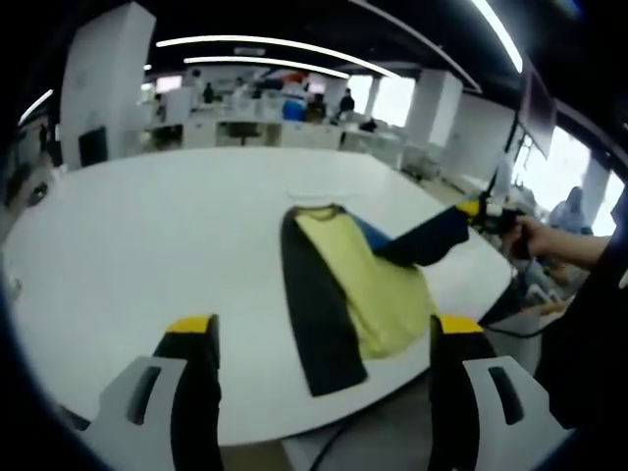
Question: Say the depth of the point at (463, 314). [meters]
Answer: Looks like 0.370 m.

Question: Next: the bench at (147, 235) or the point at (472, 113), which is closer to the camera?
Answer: Pretty sure it's the bench at (147, 235).

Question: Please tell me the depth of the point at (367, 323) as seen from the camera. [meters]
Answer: The depth is 0.317 m.

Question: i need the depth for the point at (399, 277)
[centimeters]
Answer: Around 43.9 cm.

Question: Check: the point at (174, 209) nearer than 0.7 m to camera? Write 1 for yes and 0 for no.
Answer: 1

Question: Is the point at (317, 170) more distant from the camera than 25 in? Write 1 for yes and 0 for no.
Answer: 1

